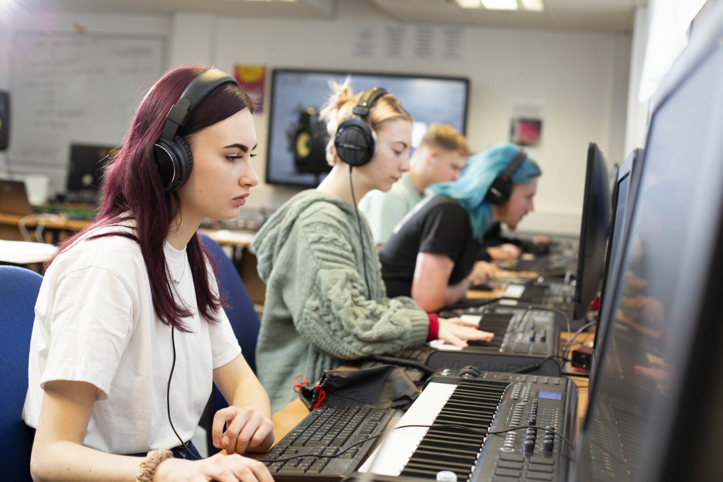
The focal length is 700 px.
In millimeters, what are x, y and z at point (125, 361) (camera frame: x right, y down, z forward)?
(-313, 160, 930)

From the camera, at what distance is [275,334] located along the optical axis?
156 cm

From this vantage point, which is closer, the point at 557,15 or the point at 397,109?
the point at 397,109

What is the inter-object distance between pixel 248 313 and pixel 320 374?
27 cm

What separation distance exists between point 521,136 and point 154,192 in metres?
4.64

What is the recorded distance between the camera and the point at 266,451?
93cm

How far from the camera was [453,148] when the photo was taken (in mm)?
3117

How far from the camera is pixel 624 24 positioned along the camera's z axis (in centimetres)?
480

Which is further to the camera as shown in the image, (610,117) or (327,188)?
(610,117)

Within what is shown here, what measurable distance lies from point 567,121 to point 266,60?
2415mm

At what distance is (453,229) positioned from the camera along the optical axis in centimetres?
209

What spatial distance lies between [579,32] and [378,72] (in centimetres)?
151

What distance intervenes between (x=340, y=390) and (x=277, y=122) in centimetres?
459

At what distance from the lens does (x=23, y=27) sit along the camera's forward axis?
613cm

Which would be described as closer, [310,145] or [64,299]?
[64,299]

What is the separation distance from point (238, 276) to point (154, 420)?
2.38 feet

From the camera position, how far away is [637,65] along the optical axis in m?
4.10

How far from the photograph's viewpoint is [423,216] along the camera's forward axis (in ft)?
7.06

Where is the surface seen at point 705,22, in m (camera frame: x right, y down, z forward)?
(0.16, -0.10, 0.33)

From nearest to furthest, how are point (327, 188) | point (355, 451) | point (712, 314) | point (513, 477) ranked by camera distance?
point (712, 314) < point (513, 477) < point (355, 451) < point (327, 188)

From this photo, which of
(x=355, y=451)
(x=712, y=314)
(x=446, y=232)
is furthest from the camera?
(x=446, y=232)

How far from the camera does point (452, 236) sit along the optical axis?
82.0 inches

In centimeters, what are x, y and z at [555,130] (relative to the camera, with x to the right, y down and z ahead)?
(145, -82, 525)
